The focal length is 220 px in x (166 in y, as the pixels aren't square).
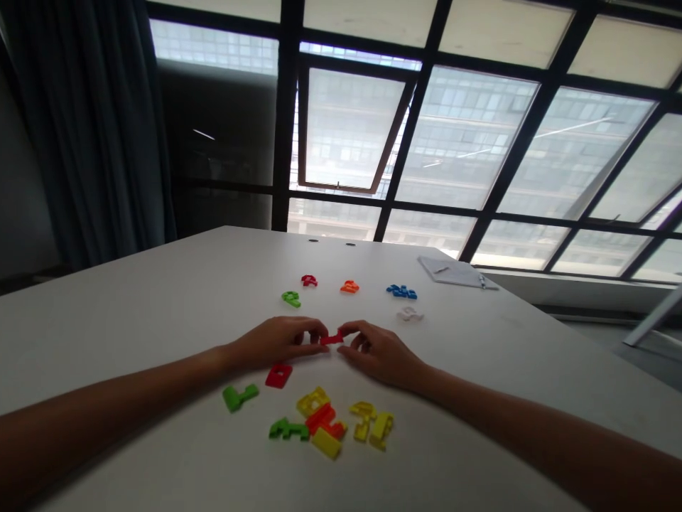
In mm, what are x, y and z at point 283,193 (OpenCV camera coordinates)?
(-430, -615, 1633)

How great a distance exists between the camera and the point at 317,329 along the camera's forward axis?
35.3 centimetres

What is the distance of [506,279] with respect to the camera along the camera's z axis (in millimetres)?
1958

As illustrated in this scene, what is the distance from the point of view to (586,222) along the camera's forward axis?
75.59 inches

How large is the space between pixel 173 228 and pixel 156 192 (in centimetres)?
37.2

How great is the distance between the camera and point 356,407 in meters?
0.271

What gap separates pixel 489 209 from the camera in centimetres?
173.2

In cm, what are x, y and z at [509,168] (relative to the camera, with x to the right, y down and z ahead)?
(118.1, -82.0, 157.7)

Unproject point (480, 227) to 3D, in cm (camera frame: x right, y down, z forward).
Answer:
(114.5, -31.2, 184.3)

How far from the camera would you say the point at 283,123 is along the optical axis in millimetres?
1412

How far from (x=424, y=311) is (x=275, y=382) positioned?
1.255 ft

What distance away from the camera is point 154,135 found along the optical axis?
1292mm

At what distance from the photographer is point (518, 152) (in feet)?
5.073

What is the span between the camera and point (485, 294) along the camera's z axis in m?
0.676
